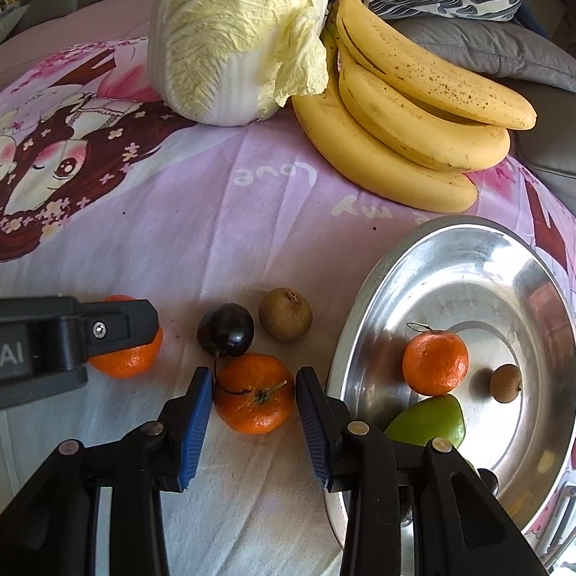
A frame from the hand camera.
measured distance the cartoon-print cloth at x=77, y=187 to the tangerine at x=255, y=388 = 7.4 inches
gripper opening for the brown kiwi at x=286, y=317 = 1.1 inches
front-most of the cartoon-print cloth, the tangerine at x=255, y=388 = the tangerine
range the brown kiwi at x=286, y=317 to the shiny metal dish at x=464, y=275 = 5.3 inches
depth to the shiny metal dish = 6.1 inches
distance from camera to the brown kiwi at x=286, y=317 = 5.2 inches
